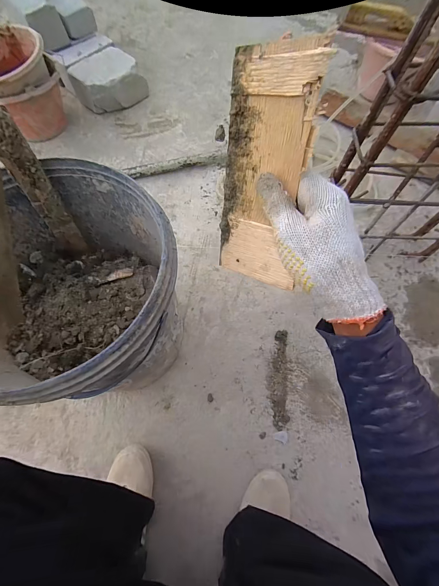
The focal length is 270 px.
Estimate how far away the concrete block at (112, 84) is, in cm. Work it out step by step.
Opposite edges: (75, 94), (136, 63)
Physical size ~ 23.0 cm
Size in the image = sqrt((136 - 75)**2 + (94 - 63)**2) = 68 px
Depth = focal length * physical size / size in the image = 270 * 23.0 / 68 = 91.3 cm
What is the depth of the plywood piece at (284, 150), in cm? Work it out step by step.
Opposite edges: (287, 37), (244, 275)
Physical size ~ 23.7 cm
Size in the image = sqrt((287 - 244)**2 + (275 - 37)**2) = 242 px
Depth = focal length * physical size / size in the image = 270 * 23.7 / 242 = 26.4 cm
